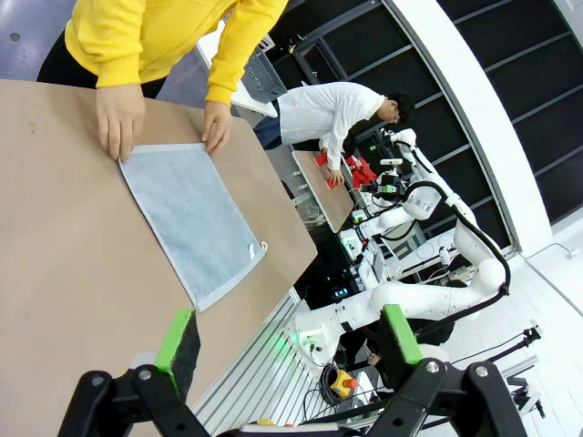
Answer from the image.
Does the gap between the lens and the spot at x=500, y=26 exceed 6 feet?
yes
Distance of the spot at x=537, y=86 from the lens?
10.7 feet
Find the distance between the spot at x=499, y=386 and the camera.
0.3 feet
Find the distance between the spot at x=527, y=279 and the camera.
10.8 feet
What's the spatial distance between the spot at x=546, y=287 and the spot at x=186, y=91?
14.2 feet
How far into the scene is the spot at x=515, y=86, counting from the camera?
11.1 feet
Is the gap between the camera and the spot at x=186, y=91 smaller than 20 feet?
yes
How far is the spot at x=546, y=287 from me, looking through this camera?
9.7 feet
